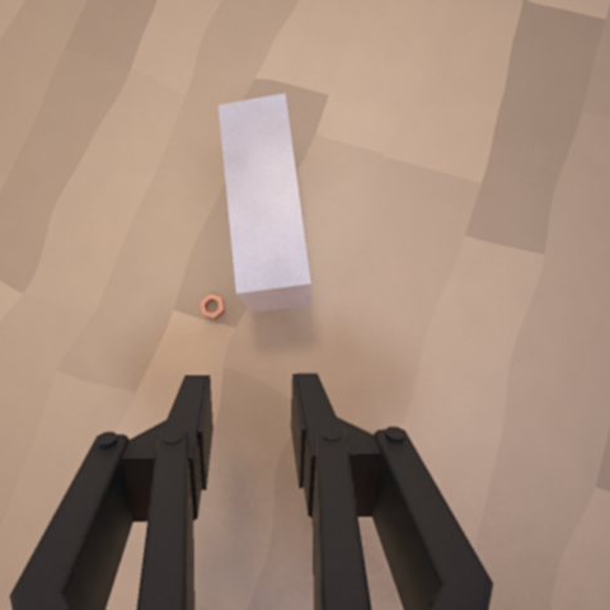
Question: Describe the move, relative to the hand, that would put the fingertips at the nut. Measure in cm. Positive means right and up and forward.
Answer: -1.9, +0.5, +6.8

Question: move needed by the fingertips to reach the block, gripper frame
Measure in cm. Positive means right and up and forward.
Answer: +0.6, +5.0, +5.2

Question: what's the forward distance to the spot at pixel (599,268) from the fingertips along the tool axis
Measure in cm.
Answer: 5.6

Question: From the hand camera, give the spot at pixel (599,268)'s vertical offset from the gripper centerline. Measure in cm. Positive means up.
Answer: +2.3

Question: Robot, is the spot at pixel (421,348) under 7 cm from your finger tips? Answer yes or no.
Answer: No.

